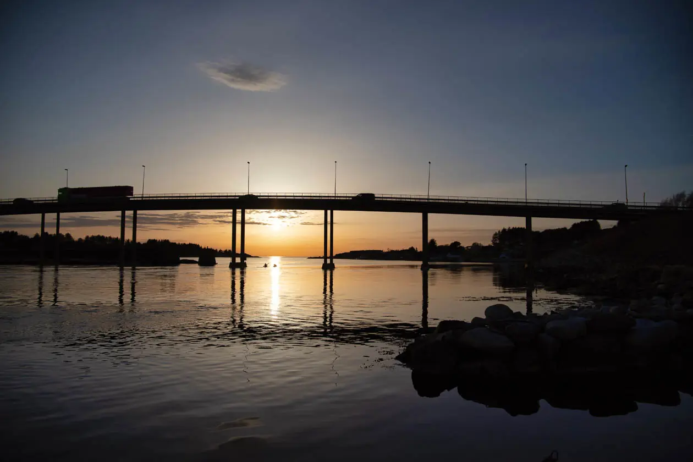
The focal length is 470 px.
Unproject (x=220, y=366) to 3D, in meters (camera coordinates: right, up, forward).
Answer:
(-3.87, -4.16, 14.38)

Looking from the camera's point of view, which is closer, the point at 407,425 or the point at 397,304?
the point at 407,425

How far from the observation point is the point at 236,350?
16953 mm

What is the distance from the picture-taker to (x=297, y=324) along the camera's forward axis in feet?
78.8

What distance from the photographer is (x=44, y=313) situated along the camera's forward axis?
2672 cm

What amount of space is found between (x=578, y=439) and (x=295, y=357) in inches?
362

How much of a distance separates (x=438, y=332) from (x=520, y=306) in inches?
759

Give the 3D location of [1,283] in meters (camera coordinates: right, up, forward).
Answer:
(-39.10, -5.95, 52.88)

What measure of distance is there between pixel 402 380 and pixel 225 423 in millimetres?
5530

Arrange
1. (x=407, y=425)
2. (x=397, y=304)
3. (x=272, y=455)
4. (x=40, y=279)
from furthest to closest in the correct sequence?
1. (x=40, y=279)
2. (x=397, y=304)
3. (x=407, y=425)
4. (x=272, y=455)

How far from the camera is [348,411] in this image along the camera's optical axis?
405 inches

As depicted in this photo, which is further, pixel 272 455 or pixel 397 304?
pixel 397 304

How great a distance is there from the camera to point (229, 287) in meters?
53.4

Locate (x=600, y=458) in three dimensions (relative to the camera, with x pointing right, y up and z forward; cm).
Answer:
(456, -409, 839)

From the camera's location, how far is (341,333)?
21.3 m

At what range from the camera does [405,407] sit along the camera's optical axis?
10.7 metres

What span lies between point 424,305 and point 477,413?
2365 cm

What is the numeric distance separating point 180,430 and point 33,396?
4700mm

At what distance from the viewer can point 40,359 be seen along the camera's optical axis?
14.8 metres

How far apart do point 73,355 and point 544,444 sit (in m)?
14.4

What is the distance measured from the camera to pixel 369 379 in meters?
13.1

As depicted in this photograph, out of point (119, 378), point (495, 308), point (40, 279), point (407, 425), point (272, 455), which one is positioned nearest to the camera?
point (272, 455)

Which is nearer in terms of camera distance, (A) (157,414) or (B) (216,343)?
(A) (157,414)
